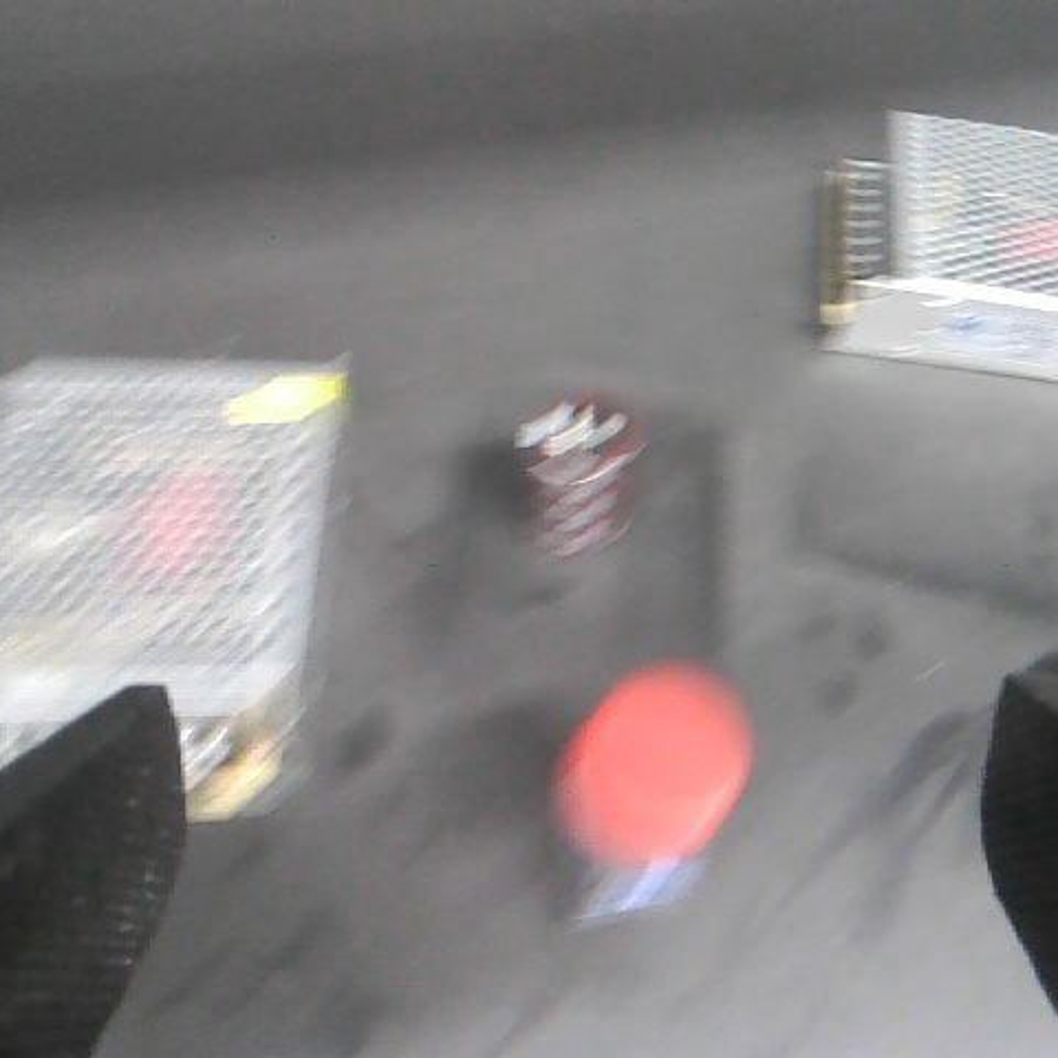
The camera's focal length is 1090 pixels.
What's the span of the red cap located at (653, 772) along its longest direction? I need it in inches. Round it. Roughly 3 in
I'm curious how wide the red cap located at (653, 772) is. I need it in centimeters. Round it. Roughly 4 cm
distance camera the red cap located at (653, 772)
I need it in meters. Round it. Roughly 0.25 m
